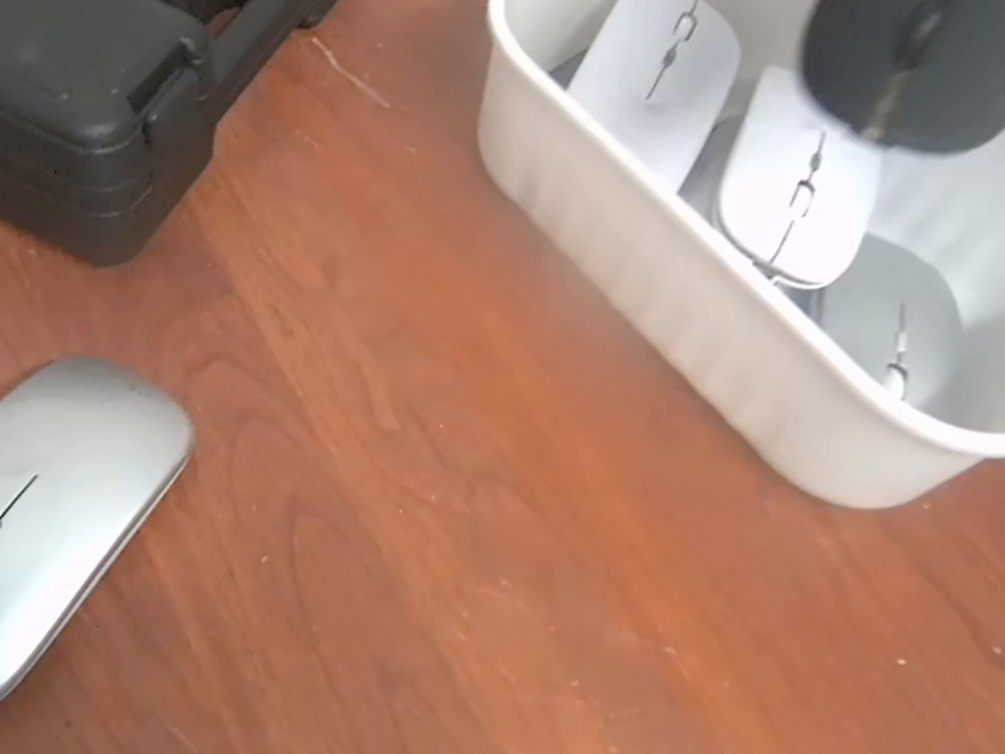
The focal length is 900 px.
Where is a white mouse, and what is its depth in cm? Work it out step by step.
Location: (651, 81)
Endpoints: (593, 42), (719, 115)
Span in the image = √((719 - 593)² + (115 - 42)²) = 146 px
Real span ≈ 5.8 cm
Distance = focal length × real span / span in the image = 900 × 5.8 / 146 = 35.8 cm
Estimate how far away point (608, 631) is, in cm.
29.1
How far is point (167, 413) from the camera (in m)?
0.290
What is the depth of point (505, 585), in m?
0.293
